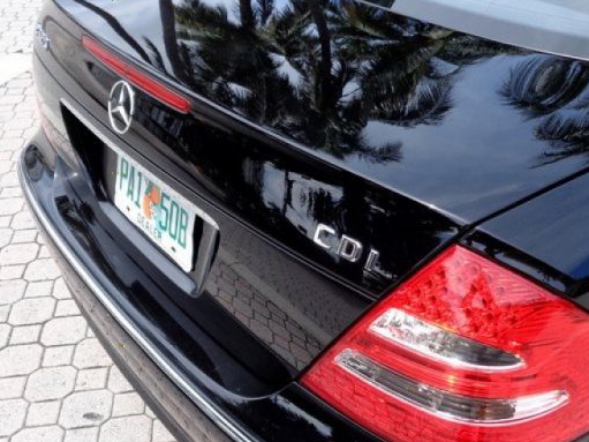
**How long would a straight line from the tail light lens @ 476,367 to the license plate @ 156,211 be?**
75cm

